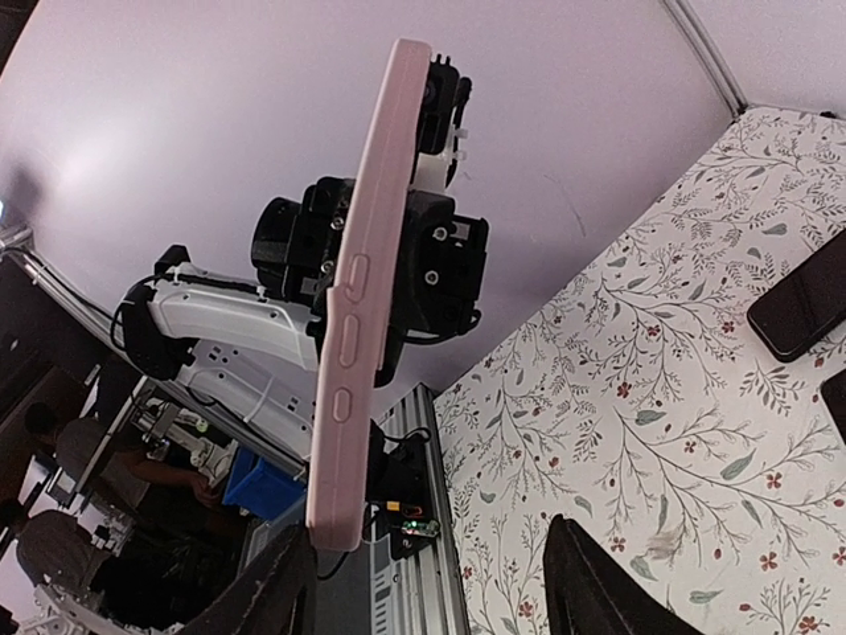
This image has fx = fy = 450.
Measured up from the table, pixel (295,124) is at 17 in.
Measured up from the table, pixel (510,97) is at 9 in.
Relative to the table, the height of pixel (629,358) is 0 in.
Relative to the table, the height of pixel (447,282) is 11 in.
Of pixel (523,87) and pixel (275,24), pixel (275,24) is higher.
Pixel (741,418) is 0 in above the table.
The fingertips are 11 in off the table.
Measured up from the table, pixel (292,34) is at 20 in.
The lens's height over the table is 14 in.
